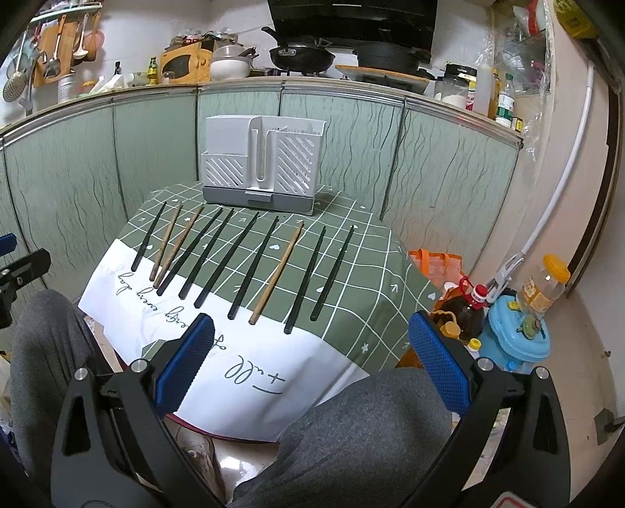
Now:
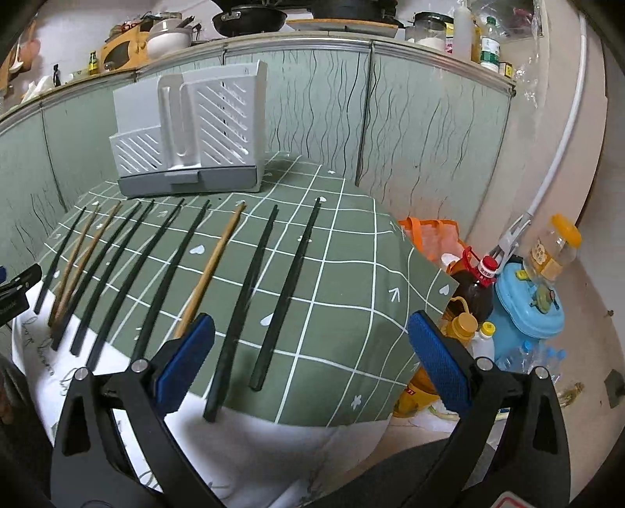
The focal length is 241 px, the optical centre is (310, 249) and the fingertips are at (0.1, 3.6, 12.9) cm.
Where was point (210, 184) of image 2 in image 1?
[278, 205]
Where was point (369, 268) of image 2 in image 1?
[380, 270]
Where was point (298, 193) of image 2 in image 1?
[338, 220]
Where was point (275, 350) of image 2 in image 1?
[324, 303]
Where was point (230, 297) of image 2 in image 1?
[298, 275]
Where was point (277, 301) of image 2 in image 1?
[326, 281]
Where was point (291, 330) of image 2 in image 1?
[333, 296]
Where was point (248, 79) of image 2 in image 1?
[316, 138]
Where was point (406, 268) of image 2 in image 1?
[405, 275]
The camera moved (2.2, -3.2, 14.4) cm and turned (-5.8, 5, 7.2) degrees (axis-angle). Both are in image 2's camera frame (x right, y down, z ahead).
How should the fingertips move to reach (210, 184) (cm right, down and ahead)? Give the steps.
Match in image 1: (278, 205)
Lens distortion: too large to triangulate
Depth by eye ~ 30.5 cm
Right of the camera ~ -13.8 cm
Down from the camera ~ -9.0 cm
From the fingertips = (right, down, depth) - fingertips = (-13.8, -9.0, 30.5) - (0.1, 3.6, 12.9) = (-13.9, -12.6, 17.6) cm
Between the fingers? no
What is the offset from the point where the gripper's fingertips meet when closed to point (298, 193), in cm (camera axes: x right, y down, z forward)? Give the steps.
Match in image 1: (338, 220)
Lens distortion: too large to triangulate
Depth by eye ~ 33.0 cm
Right of the camera = (x - centre x) * depth / focal length = (298 - 310) * 33.0 / 241 = -1.6 cm
Down from the camera = (y - centre y) * depth / focal length = (193 - 249) * 33.0 / 241 = -7.7 cm
From the fingertips = (right, down, depth) - fingertips = (-1.6, -7.7, 33.0) - (0.1, 3.6, 12.9) = (-1.7, -11.3, 20.1) cm
Between the fingers? no
